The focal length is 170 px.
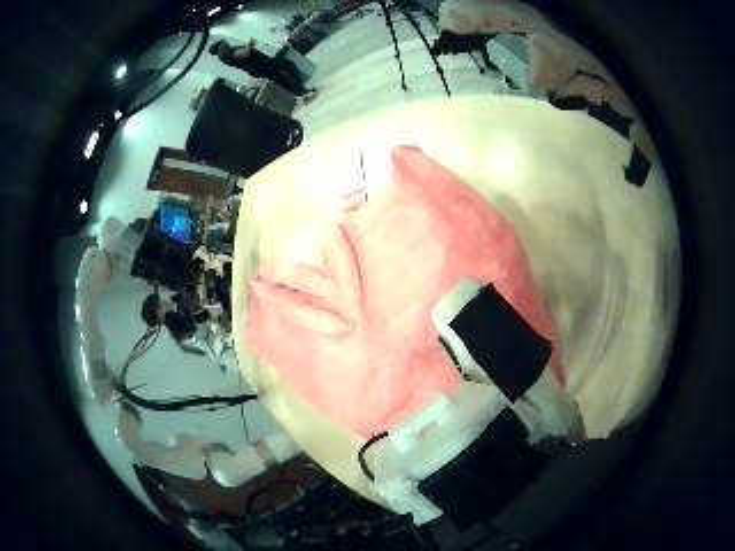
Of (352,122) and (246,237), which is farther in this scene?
(246,237)

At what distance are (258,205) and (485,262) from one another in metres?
0.53

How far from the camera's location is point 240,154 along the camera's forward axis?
2.224 feet

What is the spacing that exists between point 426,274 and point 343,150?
0.781 ft

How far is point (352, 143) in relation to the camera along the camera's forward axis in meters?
0.23

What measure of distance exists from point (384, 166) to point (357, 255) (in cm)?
12.9

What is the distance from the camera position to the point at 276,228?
348 mm

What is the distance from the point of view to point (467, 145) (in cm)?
13.6

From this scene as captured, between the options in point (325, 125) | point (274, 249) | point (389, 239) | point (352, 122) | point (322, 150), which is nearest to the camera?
point (389, 239)

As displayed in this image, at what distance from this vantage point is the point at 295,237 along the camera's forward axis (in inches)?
11.89

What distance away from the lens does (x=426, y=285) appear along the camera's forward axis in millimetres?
118

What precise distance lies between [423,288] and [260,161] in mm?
1111

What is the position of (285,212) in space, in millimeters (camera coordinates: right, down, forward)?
(-157, -120, 327)

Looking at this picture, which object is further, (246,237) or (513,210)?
(246,237)

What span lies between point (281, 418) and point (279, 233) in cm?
52.4

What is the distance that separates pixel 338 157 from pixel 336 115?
5.647 feet

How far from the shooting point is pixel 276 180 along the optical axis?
367 mm

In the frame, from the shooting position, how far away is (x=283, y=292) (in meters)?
0.25

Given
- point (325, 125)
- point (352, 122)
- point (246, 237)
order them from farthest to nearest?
point (325, 125), point (246, 237), point (352, 122)

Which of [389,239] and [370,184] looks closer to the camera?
[389,239]

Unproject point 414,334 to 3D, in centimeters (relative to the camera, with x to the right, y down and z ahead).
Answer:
(4.0, 4.8, 12.3)

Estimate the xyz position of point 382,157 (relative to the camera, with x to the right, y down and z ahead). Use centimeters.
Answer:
(2.6, -14.6, 19.6)

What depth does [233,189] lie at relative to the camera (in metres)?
0.82
